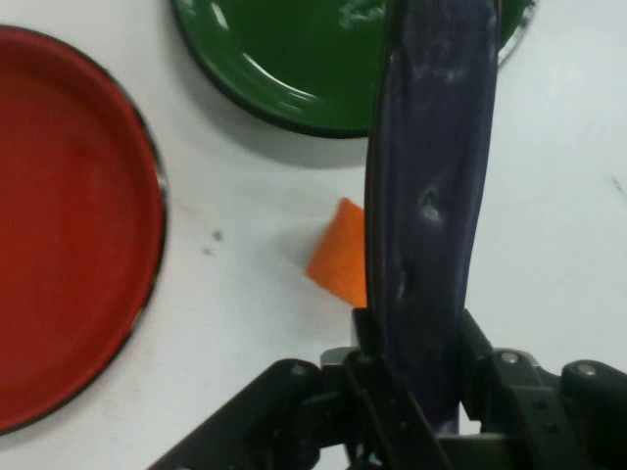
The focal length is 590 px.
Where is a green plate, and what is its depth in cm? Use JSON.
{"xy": [293, 60], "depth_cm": 36.5}
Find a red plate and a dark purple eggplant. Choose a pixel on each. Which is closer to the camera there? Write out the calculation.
Red plate: at (69, 225), depth ≈ 36.0 cm
Dark purple eggplant: at (432, 207), depth ≈ 15.8 cm
Compare the depths: 15.8 < 36.0
Closer to the camera: dark purple eggplant
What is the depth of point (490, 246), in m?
0.363
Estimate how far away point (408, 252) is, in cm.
16.1
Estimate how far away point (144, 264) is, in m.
0.346
